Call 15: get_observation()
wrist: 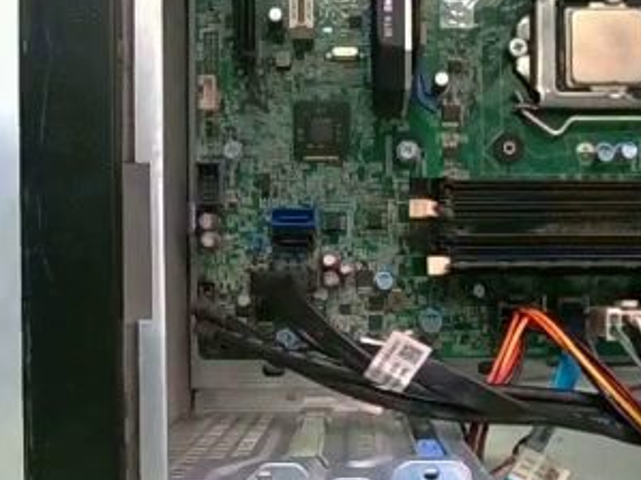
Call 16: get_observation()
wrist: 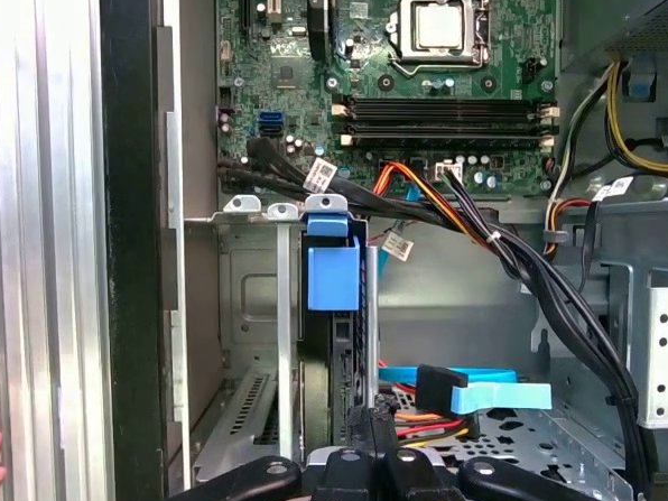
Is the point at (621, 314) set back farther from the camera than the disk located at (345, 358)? Yes.
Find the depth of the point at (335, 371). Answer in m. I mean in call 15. 0.264
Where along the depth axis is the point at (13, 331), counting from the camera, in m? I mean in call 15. 0.345
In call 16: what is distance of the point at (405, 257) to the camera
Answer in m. 0.279
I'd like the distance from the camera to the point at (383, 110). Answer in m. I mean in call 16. 0.311
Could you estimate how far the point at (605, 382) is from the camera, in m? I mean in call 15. 0.269
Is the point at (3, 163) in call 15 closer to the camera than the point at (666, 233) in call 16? No.
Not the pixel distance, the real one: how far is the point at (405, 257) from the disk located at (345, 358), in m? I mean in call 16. 0.105
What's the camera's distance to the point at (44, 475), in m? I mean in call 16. 0.350
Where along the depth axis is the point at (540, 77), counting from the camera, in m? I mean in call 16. 0.319
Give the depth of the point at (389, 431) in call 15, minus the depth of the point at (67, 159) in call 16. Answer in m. -0.084
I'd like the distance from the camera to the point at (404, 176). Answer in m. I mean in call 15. 0.324
